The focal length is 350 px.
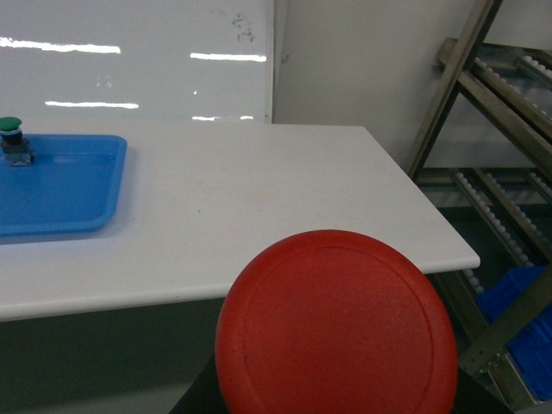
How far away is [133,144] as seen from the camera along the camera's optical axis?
703 millimetres

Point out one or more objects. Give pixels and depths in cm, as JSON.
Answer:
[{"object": "red button", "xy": [335, 323], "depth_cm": 6.7}]

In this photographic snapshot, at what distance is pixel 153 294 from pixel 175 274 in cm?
4.0

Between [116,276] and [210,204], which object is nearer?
[116,276]

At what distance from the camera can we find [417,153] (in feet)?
4.247

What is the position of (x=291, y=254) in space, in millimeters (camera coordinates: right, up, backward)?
(2, -8, -70)

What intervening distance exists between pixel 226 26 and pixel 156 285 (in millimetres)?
633

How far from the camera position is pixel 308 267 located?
69mm

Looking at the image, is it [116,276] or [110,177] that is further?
[110,177]

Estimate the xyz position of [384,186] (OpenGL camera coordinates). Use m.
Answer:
(0.211, 0.060, -0.732)

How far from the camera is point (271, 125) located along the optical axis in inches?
33.85

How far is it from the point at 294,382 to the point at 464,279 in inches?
52.90

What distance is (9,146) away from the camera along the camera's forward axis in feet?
1.848

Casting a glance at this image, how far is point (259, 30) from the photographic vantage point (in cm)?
82.2

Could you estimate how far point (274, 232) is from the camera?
1.864 feet

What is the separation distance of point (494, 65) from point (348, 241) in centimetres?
158.3

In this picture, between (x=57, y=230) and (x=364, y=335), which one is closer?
(x=364, y=335)

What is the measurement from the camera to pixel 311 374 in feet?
0.211
